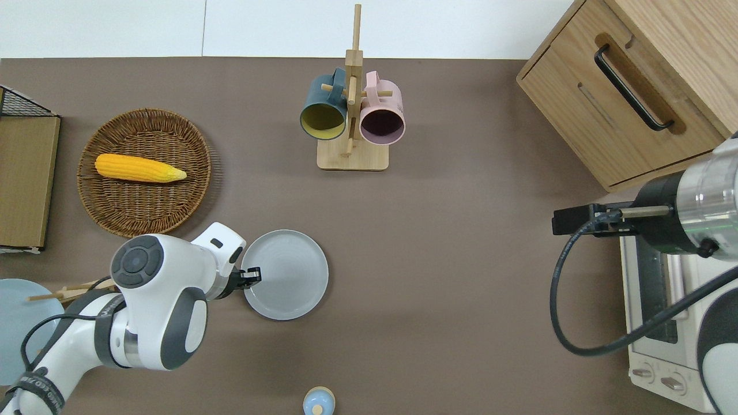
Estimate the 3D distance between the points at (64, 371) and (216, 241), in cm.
25.0
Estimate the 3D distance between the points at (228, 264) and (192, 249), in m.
0.09
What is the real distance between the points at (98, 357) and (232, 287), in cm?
22.1
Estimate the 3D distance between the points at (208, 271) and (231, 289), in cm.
11.0
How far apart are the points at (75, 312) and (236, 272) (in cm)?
23.9
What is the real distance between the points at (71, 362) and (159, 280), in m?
0.15
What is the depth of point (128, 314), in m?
0.50
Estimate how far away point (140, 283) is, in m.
0.49
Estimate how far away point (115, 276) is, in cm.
49.3
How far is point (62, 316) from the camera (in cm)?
51.9
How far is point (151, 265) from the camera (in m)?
0.49
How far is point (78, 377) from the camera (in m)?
0.51
